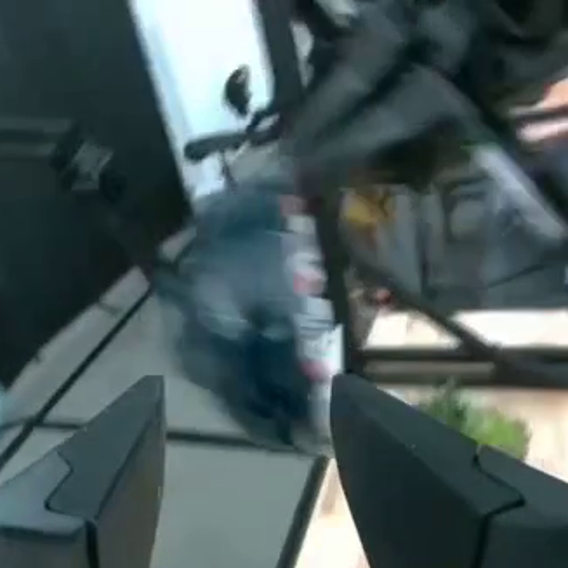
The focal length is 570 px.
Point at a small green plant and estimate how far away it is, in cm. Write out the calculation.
Location: (501, 426)
Edges: (431, 396), (526, 445)
Apparent span = sqrt((526 - 431)^2 + (445 - 396)^2) = 107 px
Real span ≈ 10.9 cm
Depth = focal length * real span / apparent span = 570 * 10.9 / 107 = 58.1 cm
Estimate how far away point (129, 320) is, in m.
3.671
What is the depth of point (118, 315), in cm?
372.1
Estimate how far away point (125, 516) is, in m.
0.073
